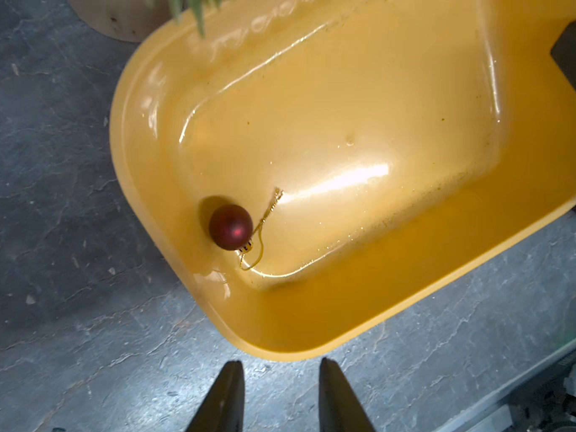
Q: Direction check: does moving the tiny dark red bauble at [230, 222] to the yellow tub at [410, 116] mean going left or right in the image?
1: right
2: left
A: 1: right
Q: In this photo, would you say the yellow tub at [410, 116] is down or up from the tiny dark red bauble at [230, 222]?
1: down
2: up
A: 2: up
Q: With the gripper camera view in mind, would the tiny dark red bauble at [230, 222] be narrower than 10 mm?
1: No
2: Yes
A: 1: No
